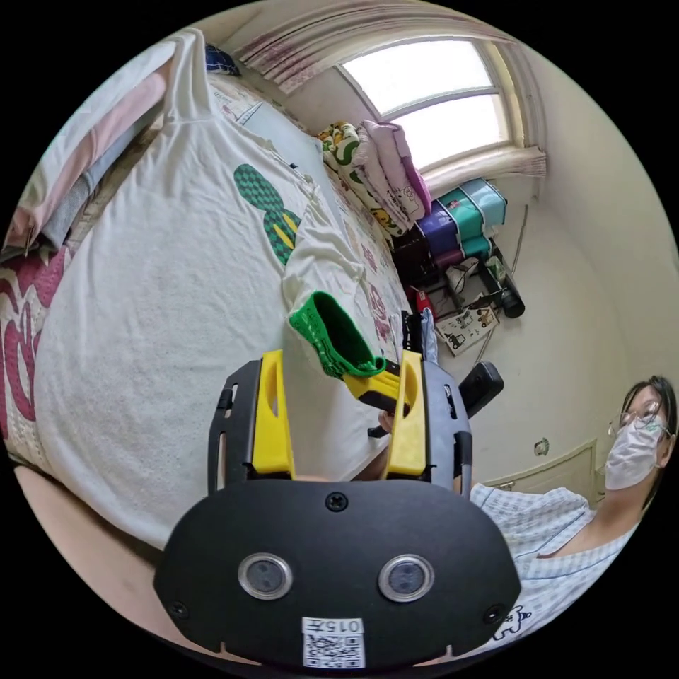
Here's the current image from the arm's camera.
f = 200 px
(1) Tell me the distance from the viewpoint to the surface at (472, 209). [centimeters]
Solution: It's roughly 161.1 cm from the lens.
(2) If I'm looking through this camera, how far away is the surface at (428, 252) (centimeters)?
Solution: Somewhere near 199.3 cm.
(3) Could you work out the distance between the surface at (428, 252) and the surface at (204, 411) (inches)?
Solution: That's roughly 95.7 in.
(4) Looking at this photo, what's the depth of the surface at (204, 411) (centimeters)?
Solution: It's about 15.4 cm away.
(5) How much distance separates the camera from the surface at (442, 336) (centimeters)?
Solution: 231.5 cm from the camera.
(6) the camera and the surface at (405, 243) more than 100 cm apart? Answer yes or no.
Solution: Yes
